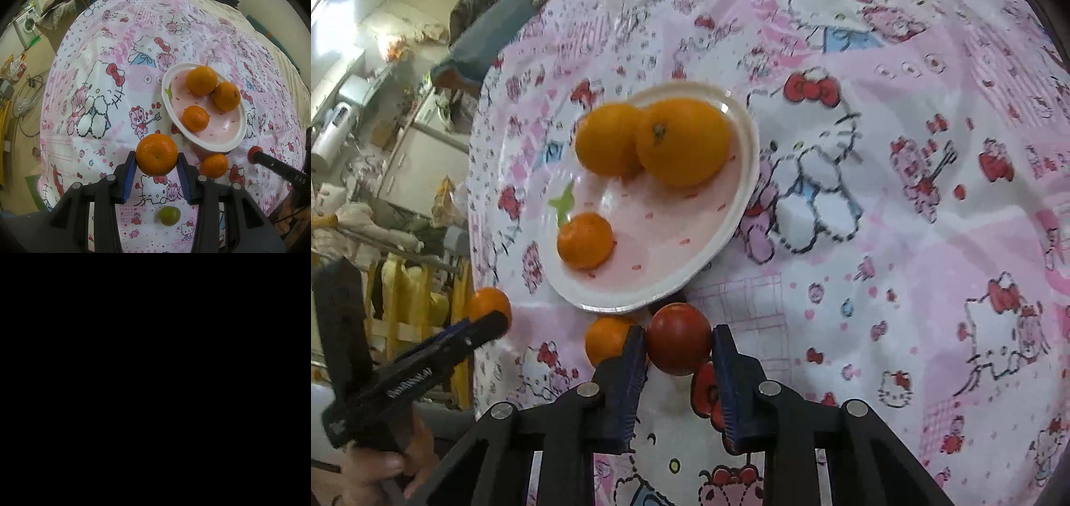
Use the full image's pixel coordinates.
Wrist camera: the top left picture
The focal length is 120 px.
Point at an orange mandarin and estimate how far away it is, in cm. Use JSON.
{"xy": [156, 154], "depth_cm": 10.2}
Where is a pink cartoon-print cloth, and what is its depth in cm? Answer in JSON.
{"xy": [97, 97], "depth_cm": 15.8}
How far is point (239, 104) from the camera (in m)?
0.226
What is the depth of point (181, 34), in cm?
28.4
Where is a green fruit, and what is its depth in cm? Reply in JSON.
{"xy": [169, 215], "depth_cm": 12.7}
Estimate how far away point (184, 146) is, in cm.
18.7
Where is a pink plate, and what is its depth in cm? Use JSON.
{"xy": [223, 144], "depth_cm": 18.2}
